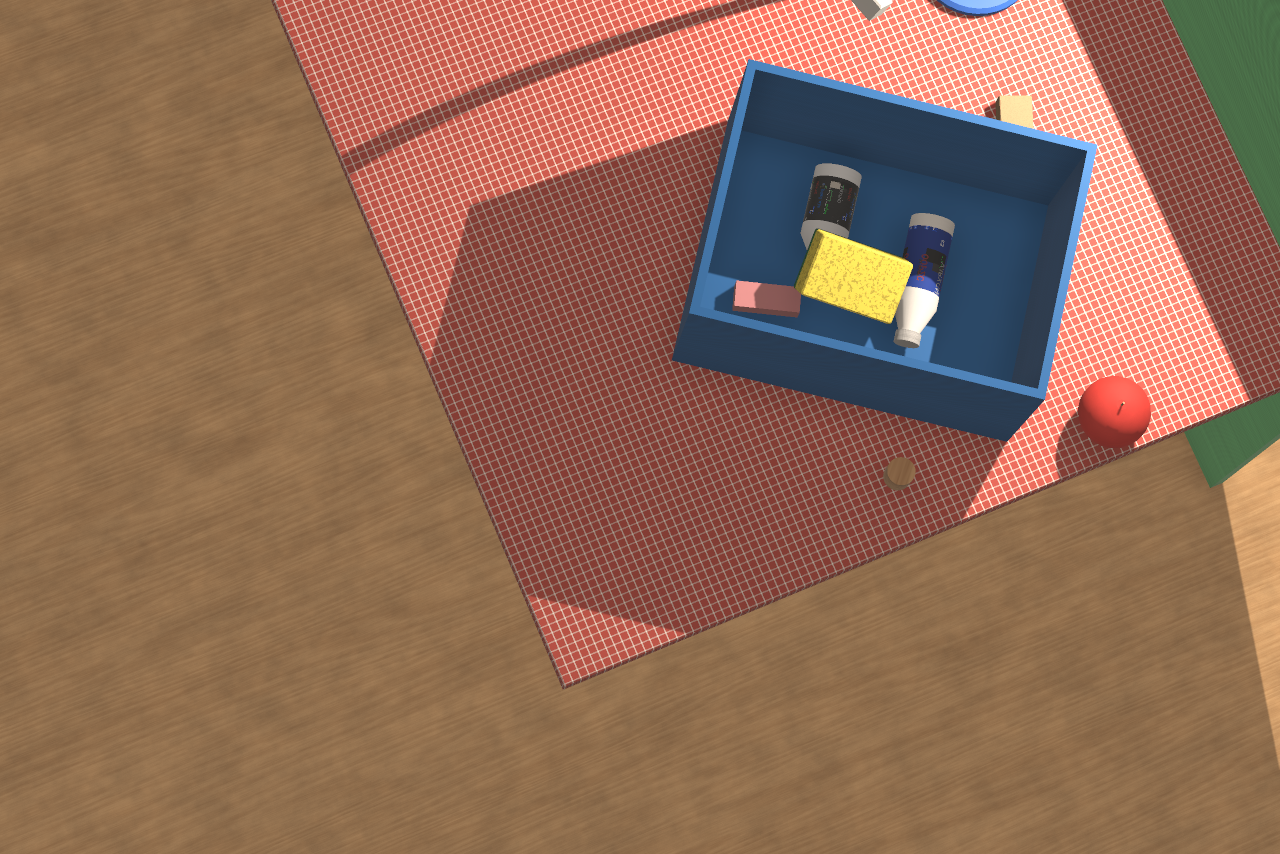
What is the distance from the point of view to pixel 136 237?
14.781ft

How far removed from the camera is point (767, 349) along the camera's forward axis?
3.59 meters

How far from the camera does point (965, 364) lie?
12.310ft

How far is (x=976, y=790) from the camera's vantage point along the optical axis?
174.40 inches

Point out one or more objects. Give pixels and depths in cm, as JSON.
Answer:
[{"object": "cylinder", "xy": [899, 473], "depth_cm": 368.9}, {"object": "sponge", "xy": [853, 276], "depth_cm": 368.8}]

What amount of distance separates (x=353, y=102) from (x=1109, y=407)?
3.094 ft

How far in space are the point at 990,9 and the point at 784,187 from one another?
33.2 cm

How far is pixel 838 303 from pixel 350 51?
2.117 ft

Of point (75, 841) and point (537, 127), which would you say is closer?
point (537, 127)

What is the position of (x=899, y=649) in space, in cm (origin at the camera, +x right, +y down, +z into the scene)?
(35.9, 30.8, 446.4)

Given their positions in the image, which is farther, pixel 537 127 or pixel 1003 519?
pixel 1003 519

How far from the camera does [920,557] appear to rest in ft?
14.74

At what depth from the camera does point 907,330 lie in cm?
371.3

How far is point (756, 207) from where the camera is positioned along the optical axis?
3773 millimetres

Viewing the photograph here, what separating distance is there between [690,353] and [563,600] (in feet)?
1.04

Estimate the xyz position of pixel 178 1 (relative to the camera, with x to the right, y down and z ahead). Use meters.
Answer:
(-0.655, -0.604, 4.583)

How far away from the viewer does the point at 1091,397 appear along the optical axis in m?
3.69
